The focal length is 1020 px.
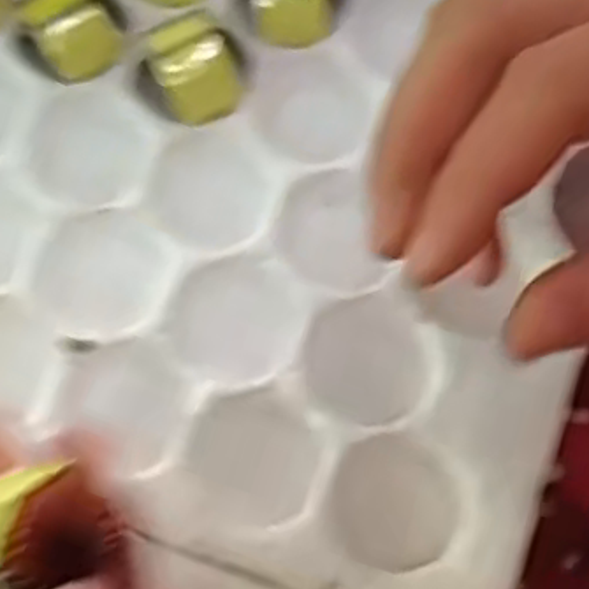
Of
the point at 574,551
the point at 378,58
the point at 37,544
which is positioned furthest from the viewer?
the point at 574,551

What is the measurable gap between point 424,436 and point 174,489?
0.220 feet

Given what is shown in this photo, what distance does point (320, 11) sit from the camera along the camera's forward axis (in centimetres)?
29.3

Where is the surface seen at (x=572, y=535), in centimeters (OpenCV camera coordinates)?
(10.9, 9.4, 40.2)

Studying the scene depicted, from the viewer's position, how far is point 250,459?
285 mm

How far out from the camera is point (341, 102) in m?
0.30

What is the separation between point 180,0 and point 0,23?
0.05 metres

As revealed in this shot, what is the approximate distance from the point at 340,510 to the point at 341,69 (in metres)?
0.13

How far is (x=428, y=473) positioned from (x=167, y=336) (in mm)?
80

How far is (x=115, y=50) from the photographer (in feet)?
0.95

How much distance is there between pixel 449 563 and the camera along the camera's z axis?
10.20 inches

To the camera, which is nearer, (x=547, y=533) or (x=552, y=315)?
(x=552, y=315)

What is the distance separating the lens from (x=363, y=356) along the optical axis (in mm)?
283

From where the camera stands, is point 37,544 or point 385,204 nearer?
point 37,544

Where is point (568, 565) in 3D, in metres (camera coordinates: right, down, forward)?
(0.107, 0.106, 0.401)

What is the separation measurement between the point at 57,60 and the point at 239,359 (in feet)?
0.33

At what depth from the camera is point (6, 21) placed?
0.957 ft

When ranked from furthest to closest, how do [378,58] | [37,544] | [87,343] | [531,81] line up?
[378,58] > [87,343] > [531,81] > [37,544]

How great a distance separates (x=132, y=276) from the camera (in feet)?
0.98

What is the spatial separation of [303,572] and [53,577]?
11.0 cm

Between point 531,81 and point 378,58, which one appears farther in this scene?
point 378,58

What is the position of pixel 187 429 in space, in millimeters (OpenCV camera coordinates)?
(-28, 35, 266)

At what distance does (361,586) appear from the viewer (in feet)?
0.84
